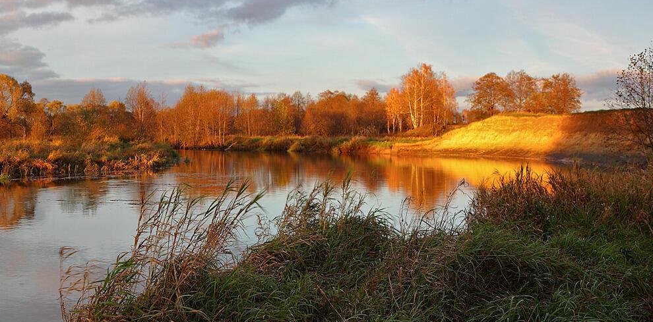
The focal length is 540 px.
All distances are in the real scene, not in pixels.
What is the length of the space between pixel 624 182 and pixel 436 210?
3.53 metres

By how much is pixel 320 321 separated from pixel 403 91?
59.0 metres

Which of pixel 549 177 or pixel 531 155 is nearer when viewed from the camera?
pixel 549 177

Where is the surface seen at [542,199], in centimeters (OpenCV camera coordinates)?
(365, 64, 919)

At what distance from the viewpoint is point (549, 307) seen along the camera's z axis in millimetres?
4825

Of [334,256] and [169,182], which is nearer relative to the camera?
[334,256]

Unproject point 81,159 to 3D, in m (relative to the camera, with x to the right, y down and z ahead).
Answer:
(-10.63, -0.09, 23.45)

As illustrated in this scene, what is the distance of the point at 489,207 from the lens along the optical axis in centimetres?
907

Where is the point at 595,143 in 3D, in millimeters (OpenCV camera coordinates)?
(17057, -1099, 34463)

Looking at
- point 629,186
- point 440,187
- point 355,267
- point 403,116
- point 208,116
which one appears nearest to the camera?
point 355,267

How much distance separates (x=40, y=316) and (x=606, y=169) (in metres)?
11.2

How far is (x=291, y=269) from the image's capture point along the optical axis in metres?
6.35

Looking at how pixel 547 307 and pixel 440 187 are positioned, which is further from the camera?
pixel 440 187

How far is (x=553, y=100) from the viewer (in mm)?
62630

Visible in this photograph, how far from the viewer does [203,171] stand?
25314 mm

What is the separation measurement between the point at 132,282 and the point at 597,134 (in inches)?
1436

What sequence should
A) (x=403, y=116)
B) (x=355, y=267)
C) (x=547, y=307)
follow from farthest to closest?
(x=403, y=116) > (x=355, y=267) > (x=547, y=307)

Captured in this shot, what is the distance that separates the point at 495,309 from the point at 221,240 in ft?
8.79

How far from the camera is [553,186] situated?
9.59 meters

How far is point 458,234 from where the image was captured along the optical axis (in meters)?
7.07

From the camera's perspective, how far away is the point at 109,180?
19868 millimetres

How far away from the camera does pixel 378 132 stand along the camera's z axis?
2761 inches

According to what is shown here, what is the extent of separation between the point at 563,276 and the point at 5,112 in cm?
3535
